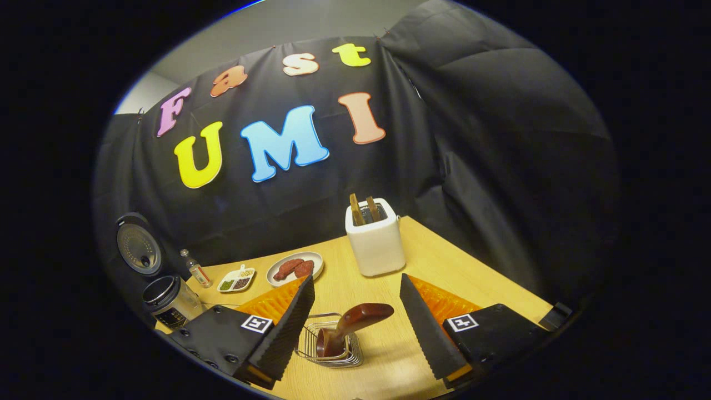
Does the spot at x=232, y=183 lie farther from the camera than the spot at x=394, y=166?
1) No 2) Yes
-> 1) No
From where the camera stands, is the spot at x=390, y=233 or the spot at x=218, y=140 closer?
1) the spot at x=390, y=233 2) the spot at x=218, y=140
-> 1) the spot at x=390, y=233
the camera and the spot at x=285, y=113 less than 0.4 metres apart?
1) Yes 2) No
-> 2) No
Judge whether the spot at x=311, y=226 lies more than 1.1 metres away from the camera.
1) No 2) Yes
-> 1) No
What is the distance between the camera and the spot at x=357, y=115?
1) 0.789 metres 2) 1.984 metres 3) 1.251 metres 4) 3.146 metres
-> 1) 0.789 metres
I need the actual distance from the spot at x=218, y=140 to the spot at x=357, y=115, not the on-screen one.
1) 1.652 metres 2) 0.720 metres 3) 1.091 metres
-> 2) 0.720 metres
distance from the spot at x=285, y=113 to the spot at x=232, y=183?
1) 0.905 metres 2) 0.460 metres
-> 2) 0.460 metres
